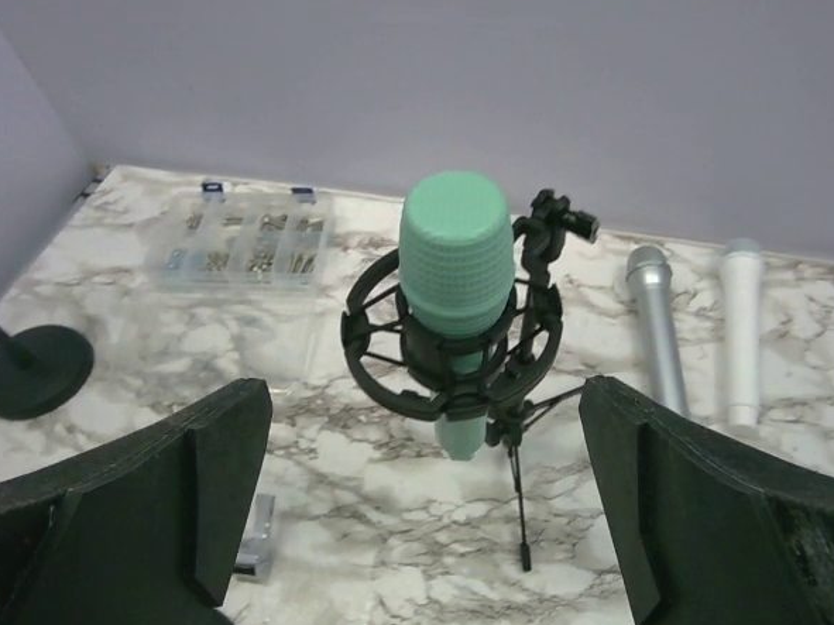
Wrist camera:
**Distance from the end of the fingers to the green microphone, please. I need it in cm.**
Measured from the fingertips, the green microphone is 5.7 cm away.

